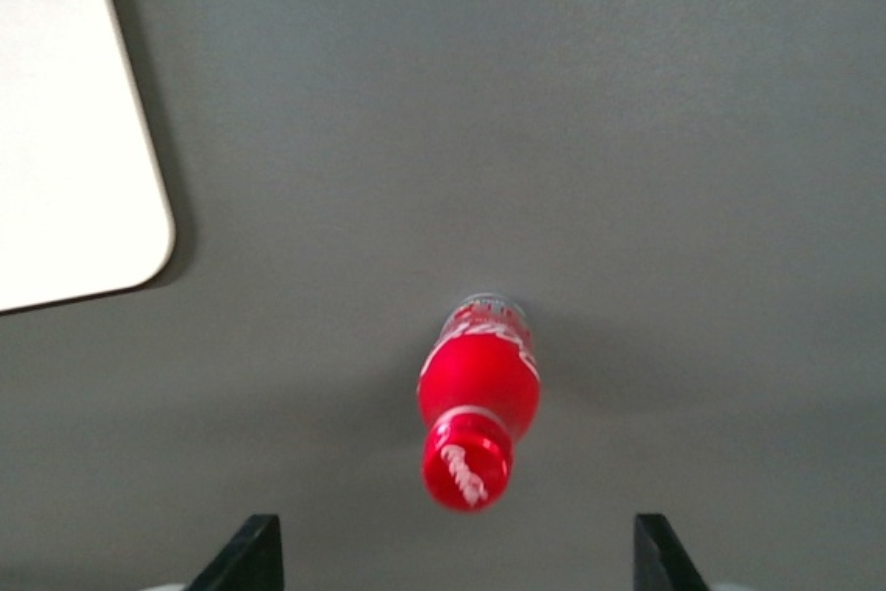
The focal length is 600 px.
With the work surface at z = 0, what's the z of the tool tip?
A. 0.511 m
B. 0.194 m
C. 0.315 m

B.

